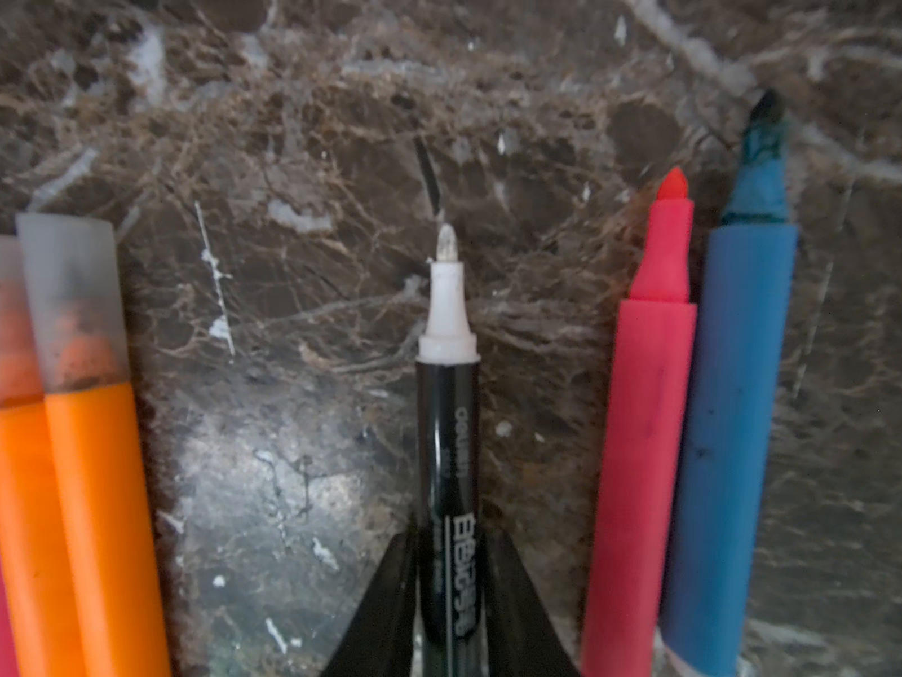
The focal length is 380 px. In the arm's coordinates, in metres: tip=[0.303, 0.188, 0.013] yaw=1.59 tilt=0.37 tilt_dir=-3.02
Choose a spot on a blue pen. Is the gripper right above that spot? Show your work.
Blue pen: at (752, 243)
Where the gripper would land: (450, 553)
Gap right in the picture ~ 0.060 m
Gap up in the picture ~ 0.070 m
Picture right, in the arm's axes = (cos(yaw), sin(yaw)) = (cos(1.59), sin(1.59)) = (-0.019, 1.000)
Picture up, in the arm's axes = (-sin(yaw), cos(yaw)) = (-1.000, -0.019)
Move = gap right * picture right + gap up * picture up = 0.060 * (-0.019, 1.000) + 0.070 * (-1.000, -0.019) = (-0.071, 0.059) m
Goal = tip + move = (0.303, 0.188) + (-0.071, 0.059) = (0.232, 0.247) m
Distance to move = sqrt((-0.071)**2 + 0.059**2) = 0.092 m
Lined up (within 0.02 m)? 0.092 >= 0.02, so no
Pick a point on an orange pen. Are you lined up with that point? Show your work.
Orange pen: at (69, 247)
Where the gripper would land: (450, 553)
Gap right in the picture ~ -0.083 m
Gap up in the picture ~ 0.069 m
Picture right, in the arm's axes = (cos(yaw), sin(yaw)) = (cos(1.59), sin(1.59)) = (-0.019, 1.000)
Picture up, in the arm's axes = (-sin(yaw), cos(yaw)) = (-1.000, -0.019)
Move = gap right * picture right + gap up * picture up = -0.083 * (-0.019, 1.000) + 0.069 * (-1.000, -0.019) = (-0.067, -0.084) m
Goal = tip + move = (0.303, 0.188) + (-0.067, -0.084) = (0.236, 0.104) m
Distance to move = sqrt((-0.067)**2 + (-0.084)**2) = 0.107 m
Lined up (within 0.02 m)? 0.107 >= 0.02, so no
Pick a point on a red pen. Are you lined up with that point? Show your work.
Red pen: at (655, 328)
Where the gripper would land: (450, 553)
Gap right in the picture ~ 0.041 m
Gap up in the picture ~ 0.053 m
Picture right, in the arm's axes = (cos(yaw), sin(yaw)) = (cos(1.59), sin(1.59)) = (-0.019, 1.000)
Picture up, in the arm's axes = (-sin(yaw), cos(yaw)) = (-1.000, -0.019)
Move = gap right * picture right + gap up * picture up = 0.041 * (-0.019, 1.000) + 0.053 * (-1.000, -0.019) = (-0.054, 0.040) m
Goal = tip + move = (0.303, 0.188) + (-0.054, 0.040) = (0.249, 0.228) m
Distance to move = sqrt((-0.054)**2 + 0.040**2) = 0.067 m
Lined up (within 0.02 m)? 0.067 >= 0.02, so no
